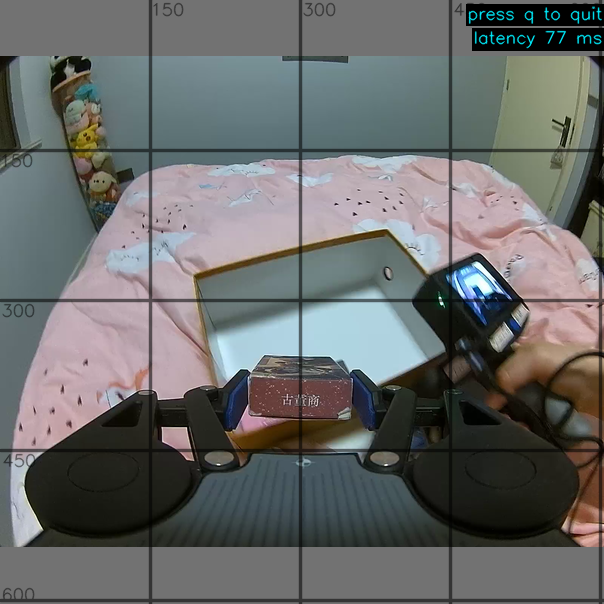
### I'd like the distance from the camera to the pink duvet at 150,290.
15.6 inches

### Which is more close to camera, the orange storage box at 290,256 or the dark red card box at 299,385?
the dark red card box

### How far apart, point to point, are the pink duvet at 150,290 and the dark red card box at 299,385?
14.8 inches

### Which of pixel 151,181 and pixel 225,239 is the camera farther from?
pixel 151,181

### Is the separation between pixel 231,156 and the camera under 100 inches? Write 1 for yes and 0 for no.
1

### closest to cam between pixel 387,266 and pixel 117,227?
pixel 387,266

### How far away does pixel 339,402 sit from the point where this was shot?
4.6 inches

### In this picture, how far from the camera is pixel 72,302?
15.0 inches

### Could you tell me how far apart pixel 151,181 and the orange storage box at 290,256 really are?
27.7 inches

